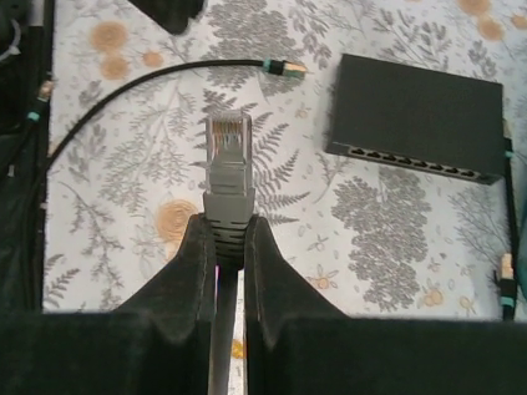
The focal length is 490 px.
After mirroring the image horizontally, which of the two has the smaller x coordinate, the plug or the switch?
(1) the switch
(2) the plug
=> (1) the switch
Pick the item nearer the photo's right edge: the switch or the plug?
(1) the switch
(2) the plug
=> (1) the switch
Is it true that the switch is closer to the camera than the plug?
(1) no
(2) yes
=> (1) no
